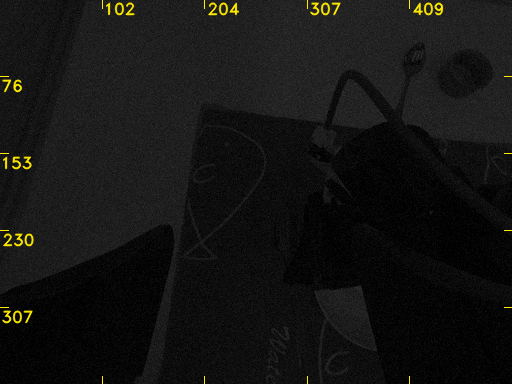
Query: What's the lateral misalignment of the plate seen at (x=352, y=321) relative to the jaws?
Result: Relative to the jaws, the side-to-side position of the plate seen at (x=352, y=321) is 123 millimeters right.
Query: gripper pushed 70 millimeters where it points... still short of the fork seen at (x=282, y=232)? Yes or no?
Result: yes
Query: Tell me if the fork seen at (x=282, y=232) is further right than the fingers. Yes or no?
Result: yes
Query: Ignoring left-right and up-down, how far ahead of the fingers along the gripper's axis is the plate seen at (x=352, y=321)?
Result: Depth-wise, along the approach, the plate seen at (x=352, y=321) lies in front of the fingers by 58 millimeters.
